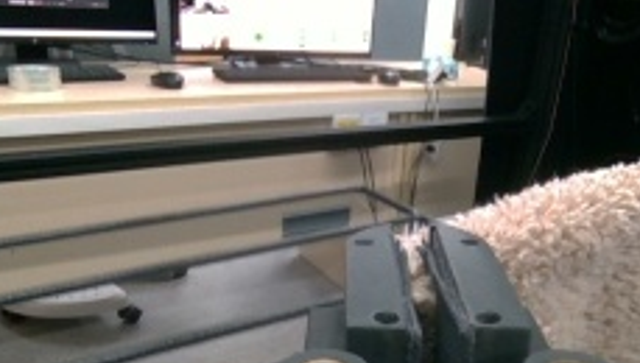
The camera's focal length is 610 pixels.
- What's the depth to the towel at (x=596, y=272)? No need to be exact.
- The towel at (x=596, y=272) sits about 15 centimetres away.
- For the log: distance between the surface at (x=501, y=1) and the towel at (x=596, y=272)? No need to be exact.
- That's roughly 140 centimetres.
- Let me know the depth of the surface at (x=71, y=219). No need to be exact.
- 134 centimetres, roughly.
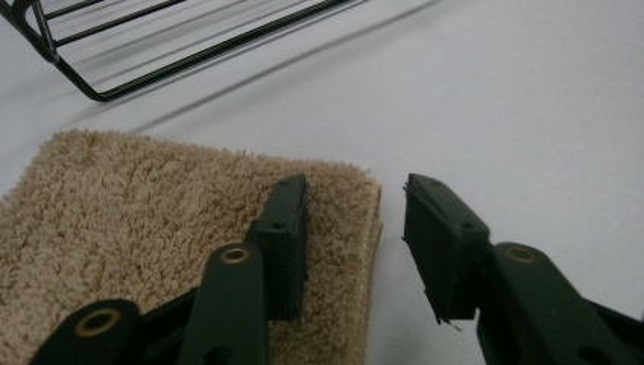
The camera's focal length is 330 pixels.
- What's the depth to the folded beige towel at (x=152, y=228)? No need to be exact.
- The folded beige towel at (x=152, y=228) sits about 11 centimetres away.
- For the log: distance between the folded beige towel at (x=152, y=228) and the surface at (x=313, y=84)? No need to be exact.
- That's roughly 10 centimetres.
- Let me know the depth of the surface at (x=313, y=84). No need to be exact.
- 16 centimetres, roughly.
